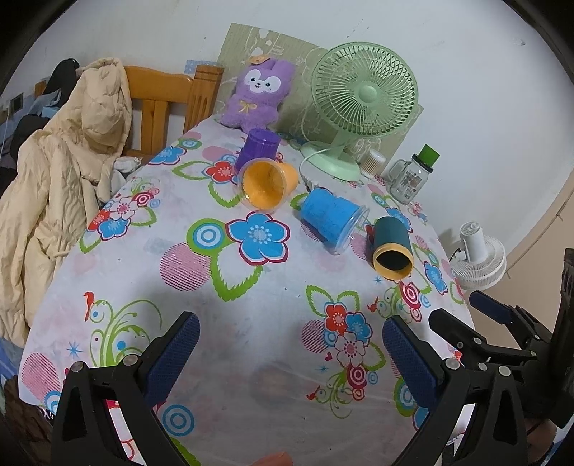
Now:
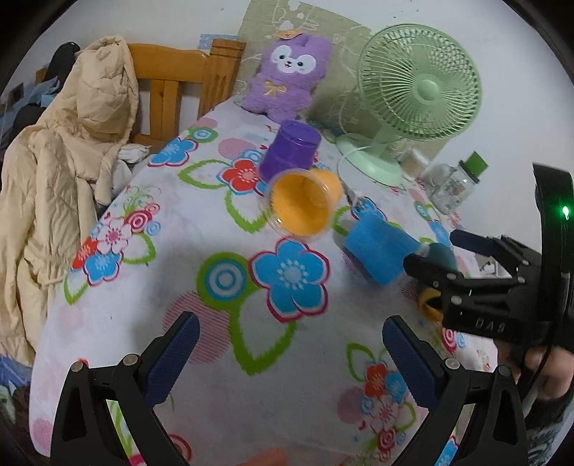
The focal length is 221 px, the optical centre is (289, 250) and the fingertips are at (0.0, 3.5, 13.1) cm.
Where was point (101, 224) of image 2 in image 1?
[113, 201]
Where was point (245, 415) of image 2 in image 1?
[220, 333]
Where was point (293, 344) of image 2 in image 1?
[260, 280]
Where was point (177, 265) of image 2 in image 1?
[173, 226]
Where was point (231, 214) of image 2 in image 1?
[213, 195]
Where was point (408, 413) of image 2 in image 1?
[375, 354]
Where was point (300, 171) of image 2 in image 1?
[262, 159]
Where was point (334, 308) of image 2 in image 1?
[294, 259]
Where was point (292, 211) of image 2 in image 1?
[260, 195]
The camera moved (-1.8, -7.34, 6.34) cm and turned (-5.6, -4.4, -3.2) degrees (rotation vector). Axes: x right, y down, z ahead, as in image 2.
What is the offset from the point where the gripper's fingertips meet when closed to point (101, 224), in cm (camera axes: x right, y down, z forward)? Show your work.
Same point in image 1: (113, 201)
Lens distortion: too large to triangulate
Depth by eye ≈ 16.7 cm
Right of the camera ≈ -19.6 cm
Down from the camera ≈ -2.7 cm
From the fingertips = (right, down, depth) − fingertips = (-19.6, -2.7, 16.7) − (0.0, 3.5, 13.1) = (-19.6, -6.2, 3.6) cm
Between the fingers? no
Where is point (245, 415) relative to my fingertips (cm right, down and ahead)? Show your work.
Same point in image 1: (220, 333)
Lens distortion: too large to triangulate
Depth by eye ≈ 13.4 cm
Right of the camera ≈ -3.4 cm
Down from the camera ≈ 12.8 cm
From the fingertips = (right, down, depth) − fingertips = (-3.4, 12.8, 13.4) − (0.0, 3.5, 13.1) = (-3.4, 9.3, 0.3) cm
Between the fingers? no
